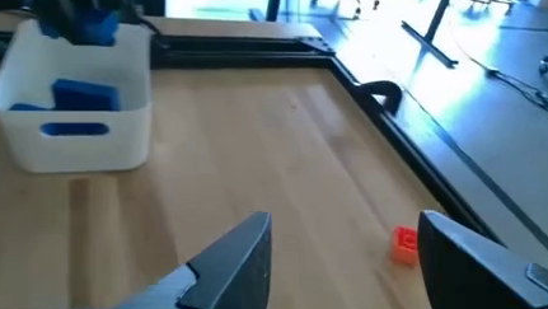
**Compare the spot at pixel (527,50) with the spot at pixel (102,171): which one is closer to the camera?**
The spot at pixel (102,171)

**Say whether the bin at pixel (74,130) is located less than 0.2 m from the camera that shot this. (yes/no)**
No

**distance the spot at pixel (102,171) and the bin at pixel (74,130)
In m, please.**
Approximately 0.06 m

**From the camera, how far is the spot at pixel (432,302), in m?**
Approximately 0.09 m

